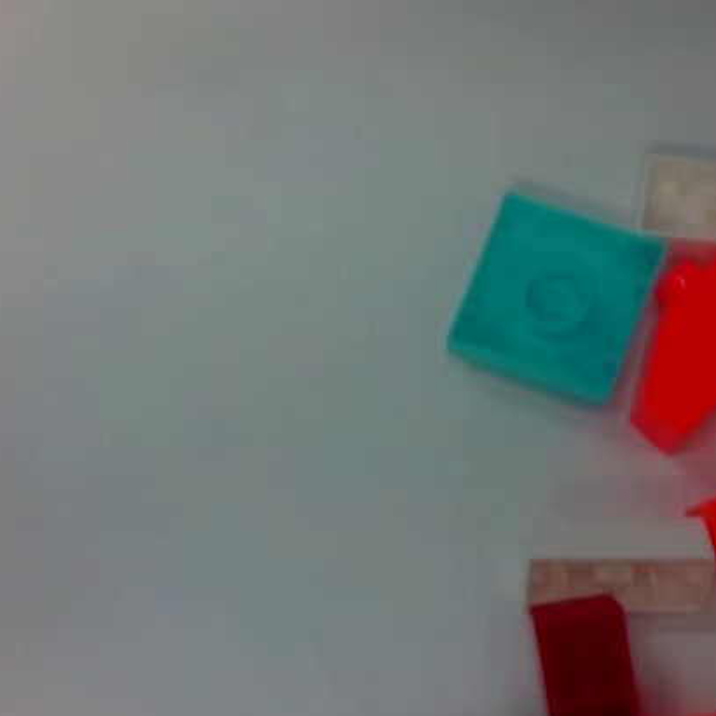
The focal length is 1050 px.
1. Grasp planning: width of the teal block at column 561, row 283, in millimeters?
31 mm.
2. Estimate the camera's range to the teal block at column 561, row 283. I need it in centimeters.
20.1 cm.
